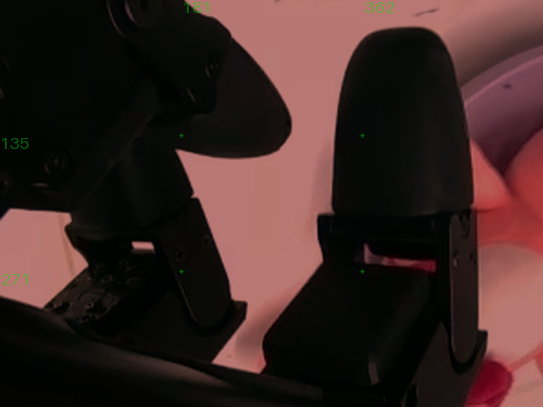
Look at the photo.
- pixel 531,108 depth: 345 millimeters
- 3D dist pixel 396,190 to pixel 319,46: 187 millimeters
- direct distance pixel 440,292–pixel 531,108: 254 millimeters
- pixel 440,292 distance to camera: 119 millimeters
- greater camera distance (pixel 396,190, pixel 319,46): pixel 319,46
